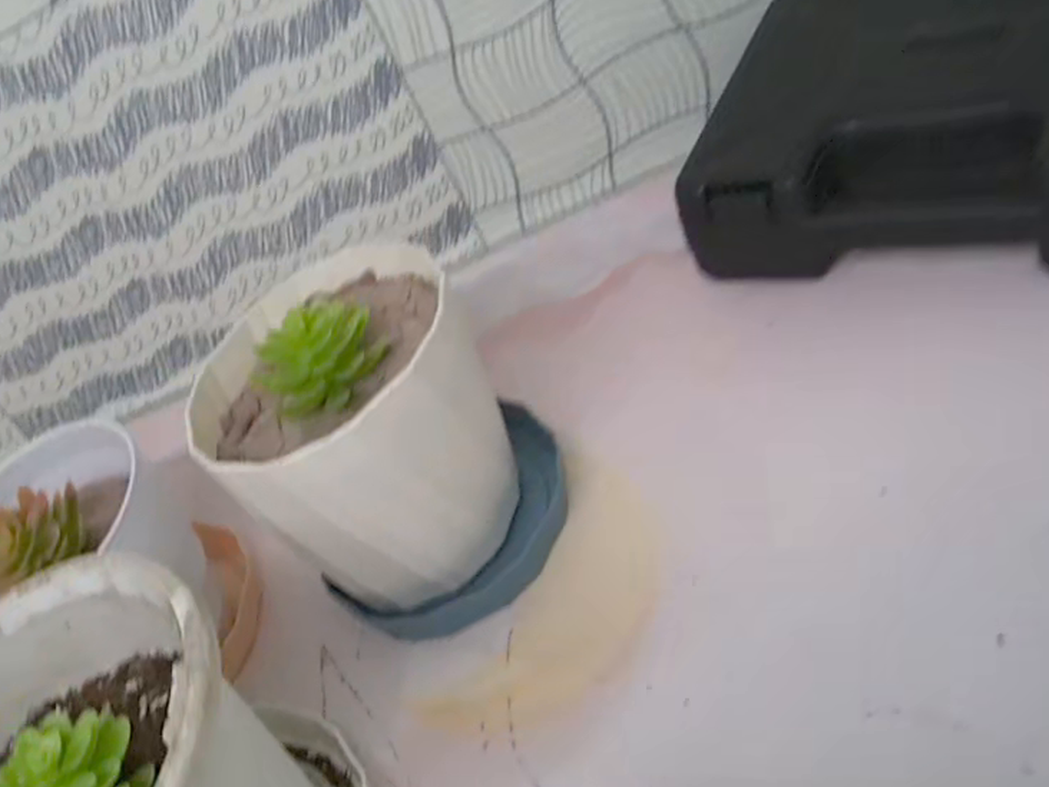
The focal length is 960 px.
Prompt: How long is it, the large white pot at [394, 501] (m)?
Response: 0.167m

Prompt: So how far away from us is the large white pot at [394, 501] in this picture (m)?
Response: 0.408m

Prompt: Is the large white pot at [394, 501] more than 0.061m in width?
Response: yes

